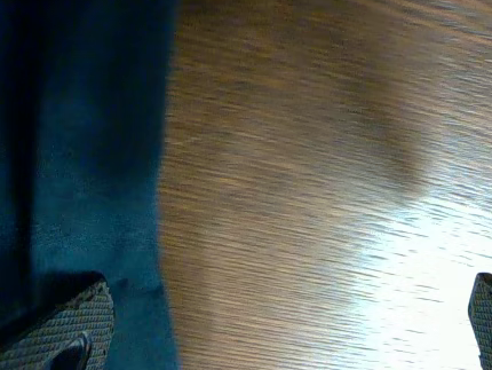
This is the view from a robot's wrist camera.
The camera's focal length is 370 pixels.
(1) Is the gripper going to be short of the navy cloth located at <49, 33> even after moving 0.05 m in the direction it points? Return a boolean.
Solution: false
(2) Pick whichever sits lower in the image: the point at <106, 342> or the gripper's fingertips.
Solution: the point at <106, 342>
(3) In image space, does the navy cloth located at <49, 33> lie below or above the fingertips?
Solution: above
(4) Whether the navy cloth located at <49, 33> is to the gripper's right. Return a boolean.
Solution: false
